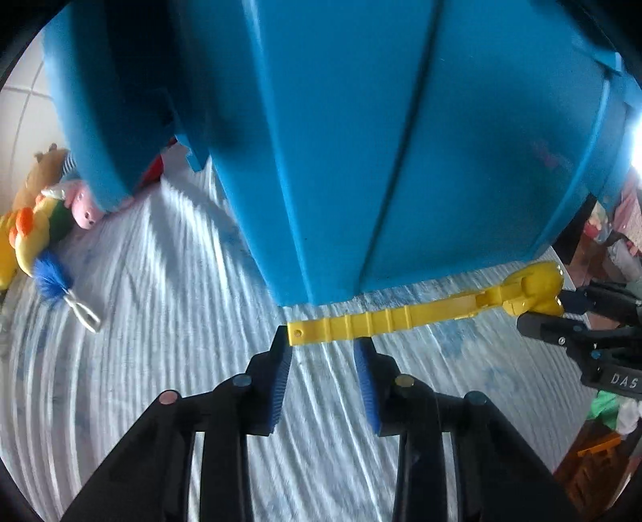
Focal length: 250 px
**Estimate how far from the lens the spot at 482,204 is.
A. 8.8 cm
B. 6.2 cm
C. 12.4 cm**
C.

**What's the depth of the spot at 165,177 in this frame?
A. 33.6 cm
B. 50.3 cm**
A.

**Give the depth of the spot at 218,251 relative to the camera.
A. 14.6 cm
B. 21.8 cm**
B.

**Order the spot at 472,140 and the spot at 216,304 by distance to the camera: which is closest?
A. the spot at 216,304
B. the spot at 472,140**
B.

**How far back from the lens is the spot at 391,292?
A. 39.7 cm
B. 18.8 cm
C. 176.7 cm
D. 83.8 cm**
B.

